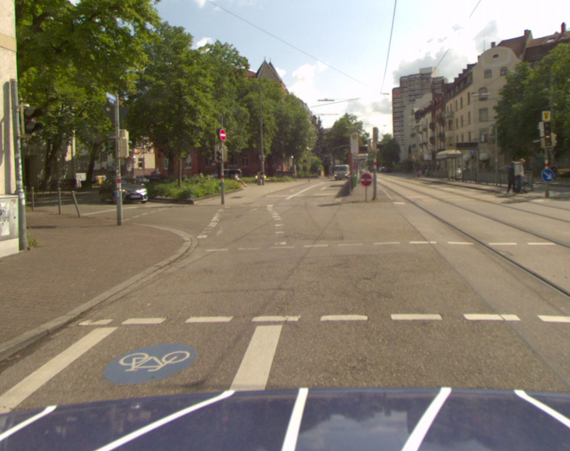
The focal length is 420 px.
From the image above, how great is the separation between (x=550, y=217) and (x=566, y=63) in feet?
62.6

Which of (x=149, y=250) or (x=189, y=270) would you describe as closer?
(x=189, y=270)

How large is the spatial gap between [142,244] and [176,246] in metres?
0.97

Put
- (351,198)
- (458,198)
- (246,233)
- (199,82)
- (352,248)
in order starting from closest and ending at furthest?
(352,248) < (246,233) < (458,198) < (351,198) < (199,82)

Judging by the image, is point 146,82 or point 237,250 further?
point 146,82

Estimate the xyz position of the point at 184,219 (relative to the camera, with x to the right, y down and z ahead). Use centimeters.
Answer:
(-371, -30, 1605)

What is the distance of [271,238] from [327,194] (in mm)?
16097

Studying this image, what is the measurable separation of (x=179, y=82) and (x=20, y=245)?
64.5ft

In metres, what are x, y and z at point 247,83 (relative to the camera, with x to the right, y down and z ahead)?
(-4.18, -16.71, 48.01)

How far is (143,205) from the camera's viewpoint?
22.6m

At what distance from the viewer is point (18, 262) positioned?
814 centimetres

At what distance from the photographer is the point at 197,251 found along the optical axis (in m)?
9.69

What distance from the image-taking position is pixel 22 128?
799 cm

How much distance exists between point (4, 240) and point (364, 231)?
7.58 m

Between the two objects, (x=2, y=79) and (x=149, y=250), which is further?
(x=149, y=250)

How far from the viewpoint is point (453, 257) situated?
7355 millimetres

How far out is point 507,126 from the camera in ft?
158

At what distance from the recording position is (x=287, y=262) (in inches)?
312

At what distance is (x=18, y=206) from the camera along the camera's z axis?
8.31 metres

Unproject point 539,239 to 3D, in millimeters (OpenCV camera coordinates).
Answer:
(5497, 292, 8864)

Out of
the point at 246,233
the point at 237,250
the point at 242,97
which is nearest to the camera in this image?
the point at 237,250

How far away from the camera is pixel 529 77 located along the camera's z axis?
46563 mm

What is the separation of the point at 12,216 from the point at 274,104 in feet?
162
